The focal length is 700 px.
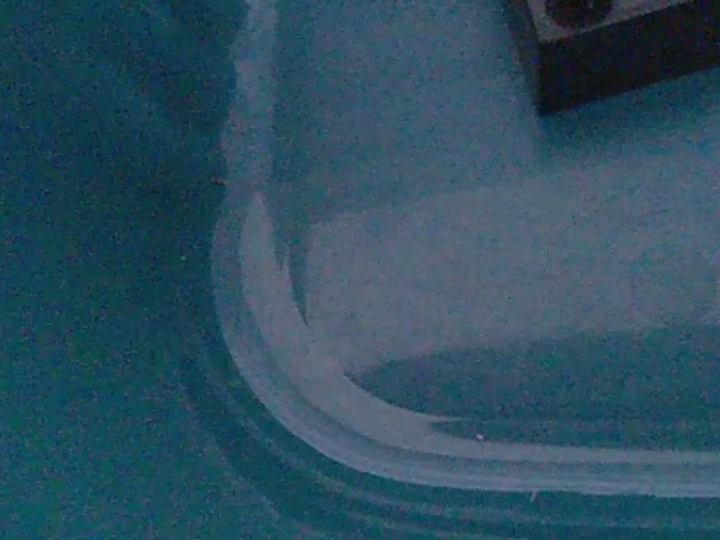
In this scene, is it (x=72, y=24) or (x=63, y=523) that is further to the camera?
(x=72, y=24)

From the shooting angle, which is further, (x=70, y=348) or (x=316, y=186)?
(x=316, y=186)

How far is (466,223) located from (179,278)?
43 mm

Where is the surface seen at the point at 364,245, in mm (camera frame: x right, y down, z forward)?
(1, -4, 108)

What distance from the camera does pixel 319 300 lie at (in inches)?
4.22

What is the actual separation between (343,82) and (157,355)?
5.5cm

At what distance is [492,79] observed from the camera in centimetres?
11.2

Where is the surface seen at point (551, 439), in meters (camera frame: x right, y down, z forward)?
(0.026, 0.023, 0.093)

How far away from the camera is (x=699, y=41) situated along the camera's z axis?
0.098 m

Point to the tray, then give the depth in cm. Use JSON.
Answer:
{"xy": [59, 234], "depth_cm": 8.3}

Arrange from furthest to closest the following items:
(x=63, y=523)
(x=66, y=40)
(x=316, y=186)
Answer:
(x=316, y=186) → (x=66, y=40) → (x=63, y=523)

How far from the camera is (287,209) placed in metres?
0.113

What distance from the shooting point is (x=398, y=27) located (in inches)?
4.66

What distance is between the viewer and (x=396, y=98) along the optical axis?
0.114 meters

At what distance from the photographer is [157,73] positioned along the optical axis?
4.17 inches

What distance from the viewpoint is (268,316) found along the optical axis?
107 mm

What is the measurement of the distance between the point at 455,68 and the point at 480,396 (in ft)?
0.173

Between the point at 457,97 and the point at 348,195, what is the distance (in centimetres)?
2.3
